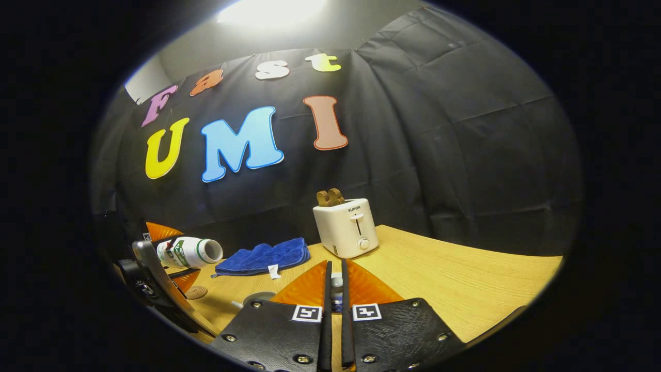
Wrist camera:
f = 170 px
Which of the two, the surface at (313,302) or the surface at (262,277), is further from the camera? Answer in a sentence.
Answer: Of the surface at (313,302) and the surface at (262,277), the camera is farther from the surface at (262,277).
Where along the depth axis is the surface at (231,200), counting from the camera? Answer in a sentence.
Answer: As far as I can tell, the surface at (231,200) is 602 millimeters from the camera.
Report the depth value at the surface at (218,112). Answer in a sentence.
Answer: The depth of the surface at (218,112) is 628 millimeters.
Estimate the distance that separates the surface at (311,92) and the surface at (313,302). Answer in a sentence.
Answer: The straight-line distance between the surface at (311,92) and the surface at (313,302) is 1012 millimeters.
